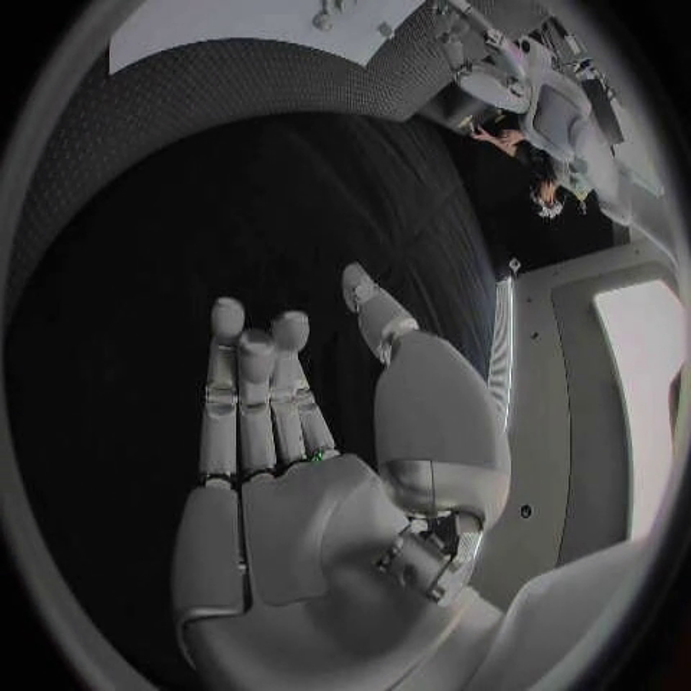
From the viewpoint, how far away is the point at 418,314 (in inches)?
42.41
